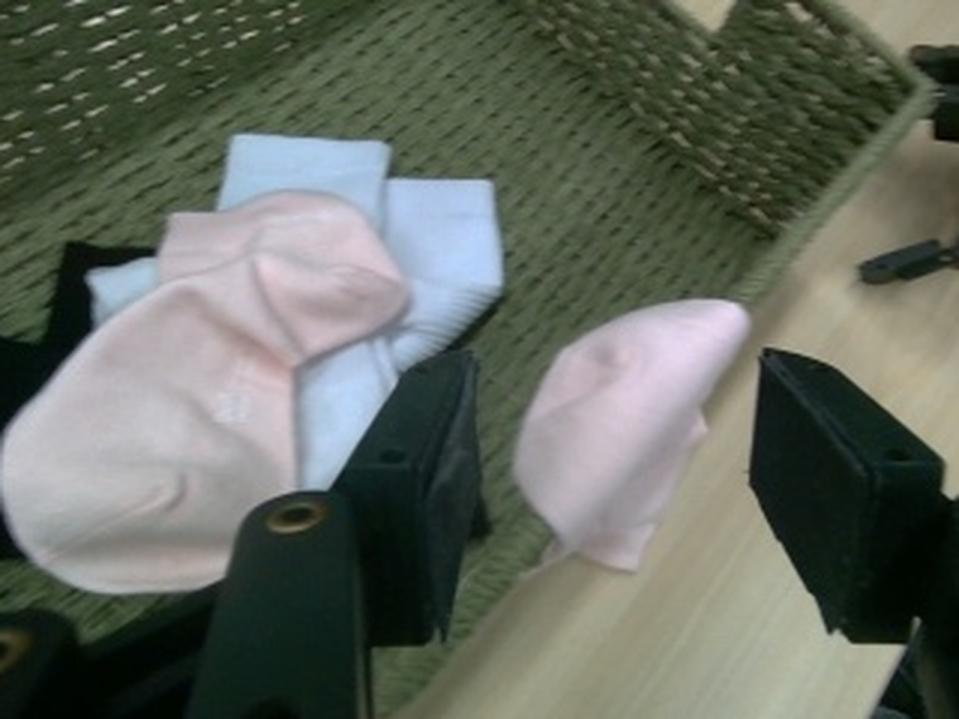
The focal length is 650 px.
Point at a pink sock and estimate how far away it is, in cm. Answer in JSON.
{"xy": [145, 450], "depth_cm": 19.0}
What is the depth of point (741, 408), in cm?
30.9
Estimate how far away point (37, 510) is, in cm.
17.7
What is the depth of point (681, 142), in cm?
33.9
